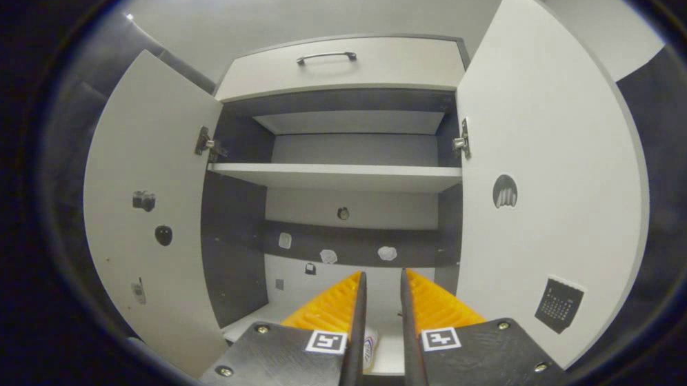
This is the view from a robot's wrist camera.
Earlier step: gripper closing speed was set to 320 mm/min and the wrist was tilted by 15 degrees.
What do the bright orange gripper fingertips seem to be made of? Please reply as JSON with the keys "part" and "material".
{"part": "orange gripper fingertips", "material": "soft plastic or rubber"}

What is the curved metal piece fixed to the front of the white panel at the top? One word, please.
Handle

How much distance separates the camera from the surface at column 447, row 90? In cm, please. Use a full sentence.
The surface at column 447, row 90 is at a depth of 30.8cm.

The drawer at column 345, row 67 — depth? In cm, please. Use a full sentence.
The depth of the drawer at column 345, row 67 is 34.4cm.

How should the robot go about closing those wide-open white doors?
Push each door gently and slowly near its outer edge, making sure the gripper is clear of the opening first.

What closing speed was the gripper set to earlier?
320 mm/min

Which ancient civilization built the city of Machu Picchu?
Machu Picchu was built by the Inca in the 15th century, so it isn't truly ancient.

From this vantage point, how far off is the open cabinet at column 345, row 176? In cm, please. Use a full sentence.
Looking through the camera, the open cabinet at column 345, row 176 is about 38.9cm away.

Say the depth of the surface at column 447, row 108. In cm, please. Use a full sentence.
Along the camera's viewing axis, the surface at column 447, row 108 is 37.0cm out.

